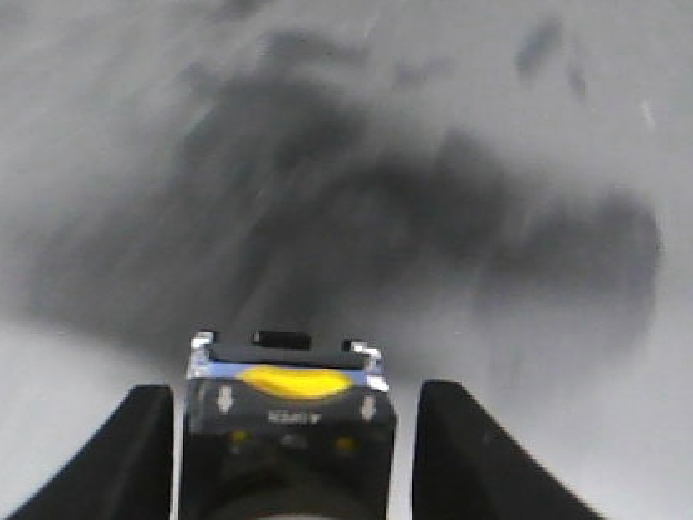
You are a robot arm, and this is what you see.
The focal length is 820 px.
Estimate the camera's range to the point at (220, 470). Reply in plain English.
Relative to the camera, the point at (220, 470) sits at a depth of 10.4 cm.

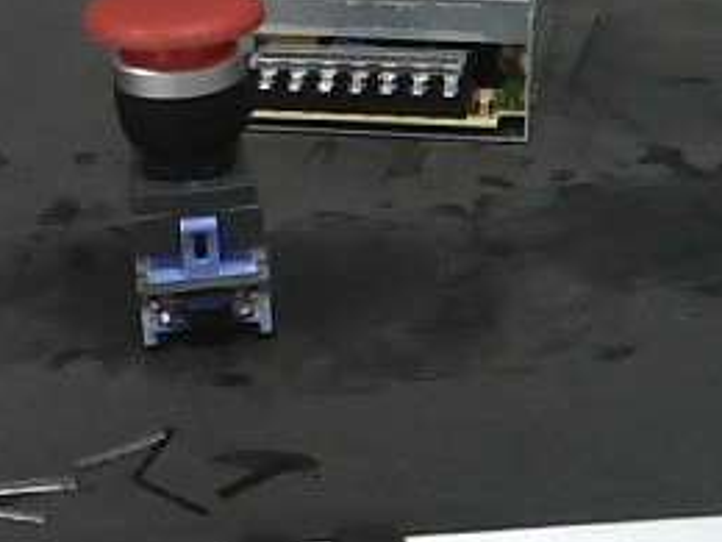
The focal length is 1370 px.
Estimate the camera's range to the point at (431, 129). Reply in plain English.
Relative to the camera, the point at (431, 129) sits at a depth of 42.1 cm.

